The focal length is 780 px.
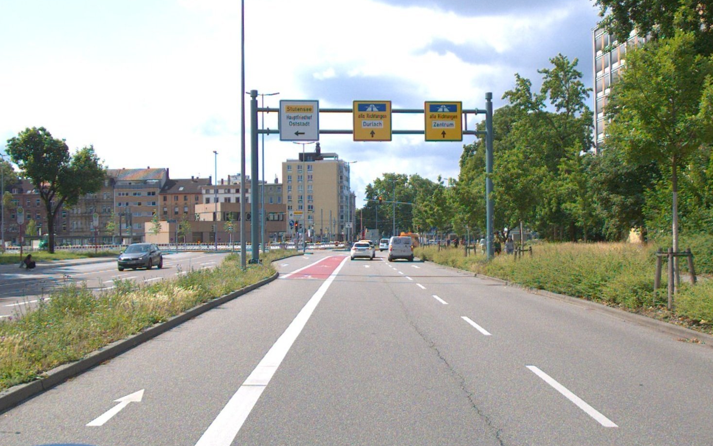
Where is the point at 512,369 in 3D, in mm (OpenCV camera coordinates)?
(1786, 1602, 8899)

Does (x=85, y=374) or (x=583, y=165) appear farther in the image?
(x=583, y=165)

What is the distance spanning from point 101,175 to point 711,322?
69330 mm

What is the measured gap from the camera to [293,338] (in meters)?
11.6

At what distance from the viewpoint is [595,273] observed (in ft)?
59.4

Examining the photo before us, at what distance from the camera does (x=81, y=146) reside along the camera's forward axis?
73132mm

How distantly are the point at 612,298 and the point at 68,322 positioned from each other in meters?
11.2

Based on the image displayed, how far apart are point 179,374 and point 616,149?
9812mm

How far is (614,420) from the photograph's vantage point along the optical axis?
652 centimetres

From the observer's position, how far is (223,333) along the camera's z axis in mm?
12020

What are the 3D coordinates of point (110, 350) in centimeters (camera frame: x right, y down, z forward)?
(-297, 146, 952)

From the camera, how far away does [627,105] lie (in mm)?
14674

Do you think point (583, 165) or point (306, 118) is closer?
point (306, 118)

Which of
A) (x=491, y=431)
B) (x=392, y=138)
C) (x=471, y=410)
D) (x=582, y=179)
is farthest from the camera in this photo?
(x=582, y=179)

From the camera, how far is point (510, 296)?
67.0ft

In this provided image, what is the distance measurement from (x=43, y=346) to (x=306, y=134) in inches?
1052

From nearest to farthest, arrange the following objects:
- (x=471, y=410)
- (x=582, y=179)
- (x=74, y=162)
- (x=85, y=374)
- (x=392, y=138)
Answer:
(x=471, y=410) → (x=85, y=374) → (x=392, y=138) → (x=582, y=179) → (x=74, y=162)

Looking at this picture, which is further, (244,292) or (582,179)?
(582,179)

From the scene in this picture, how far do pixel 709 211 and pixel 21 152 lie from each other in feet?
200

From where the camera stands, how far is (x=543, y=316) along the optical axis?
15240 millimetres

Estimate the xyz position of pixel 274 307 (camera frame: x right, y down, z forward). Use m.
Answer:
(-1.74, 1.71, 16.68)

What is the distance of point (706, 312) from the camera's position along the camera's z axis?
1161 centimetres

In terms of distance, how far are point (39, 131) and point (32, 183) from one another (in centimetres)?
486
